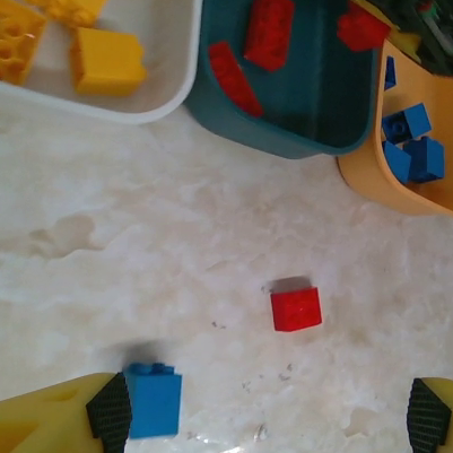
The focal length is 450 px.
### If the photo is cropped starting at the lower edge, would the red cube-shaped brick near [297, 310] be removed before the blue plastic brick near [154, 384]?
No.

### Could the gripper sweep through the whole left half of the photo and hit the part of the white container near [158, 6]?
Yes.

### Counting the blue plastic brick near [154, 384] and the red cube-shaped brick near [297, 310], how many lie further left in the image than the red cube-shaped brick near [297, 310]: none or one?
One.

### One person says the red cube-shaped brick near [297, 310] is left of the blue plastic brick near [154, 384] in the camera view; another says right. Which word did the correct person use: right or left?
Right.

